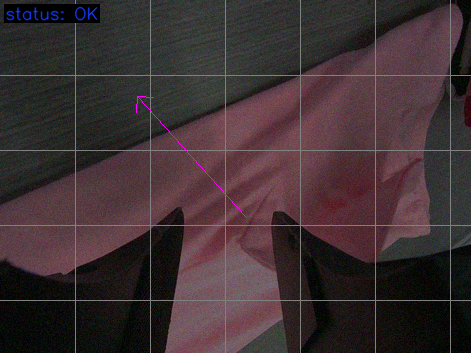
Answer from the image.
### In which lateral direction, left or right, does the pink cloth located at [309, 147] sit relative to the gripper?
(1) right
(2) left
(1) right

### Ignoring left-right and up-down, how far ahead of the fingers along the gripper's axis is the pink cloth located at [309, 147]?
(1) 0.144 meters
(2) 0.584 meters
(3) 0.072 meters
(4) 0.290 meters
(3) 0.072 meters

